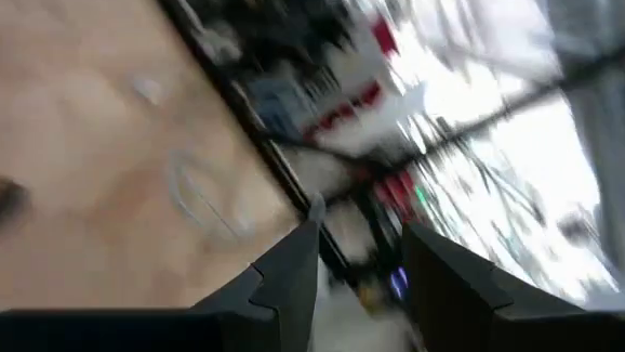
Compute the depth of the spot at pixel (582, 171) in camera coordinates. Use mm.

about 2379 mm

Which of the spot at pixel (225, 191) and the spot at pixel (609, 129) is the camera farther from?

the spot at pixel (609, 129)

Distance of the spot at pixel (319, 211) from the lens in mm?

about 817 mm

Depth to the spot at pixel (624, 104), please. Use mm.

about 2228 mm

